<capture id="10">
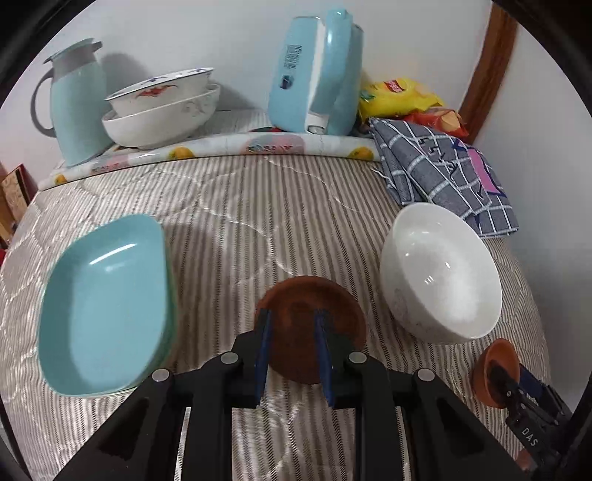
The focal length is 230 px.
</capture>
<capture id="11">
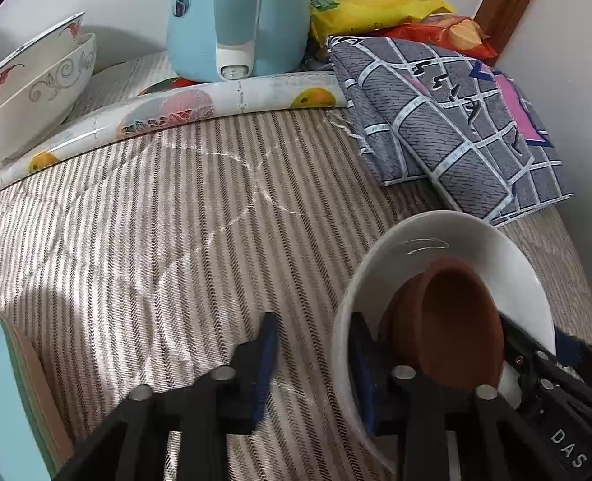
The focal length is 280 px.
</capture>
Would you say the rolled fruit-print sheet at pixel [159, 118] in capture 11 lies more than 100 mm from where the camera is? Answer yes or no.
yes
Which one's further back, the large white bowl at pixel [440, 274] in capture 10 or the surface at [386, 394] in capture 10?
the large white bowl at pixel [440, 274] in capture 10
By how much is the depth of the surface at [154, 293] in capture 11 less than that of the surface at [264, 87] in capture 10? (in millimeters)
211 mm
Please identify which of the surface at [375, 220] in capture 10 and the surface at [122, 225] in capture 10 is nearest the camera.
the surface at [122, 225] in capture 10
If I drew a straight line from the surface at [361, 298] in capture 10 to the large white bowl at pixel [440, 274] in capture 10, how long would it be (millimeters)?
86 mm
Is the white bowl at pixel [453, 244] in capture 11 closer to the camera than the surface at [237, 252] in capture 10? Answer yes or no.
yes
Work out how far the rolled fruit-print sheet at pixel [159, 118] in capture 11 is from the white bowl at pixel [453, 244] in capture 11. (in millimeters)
218 mm
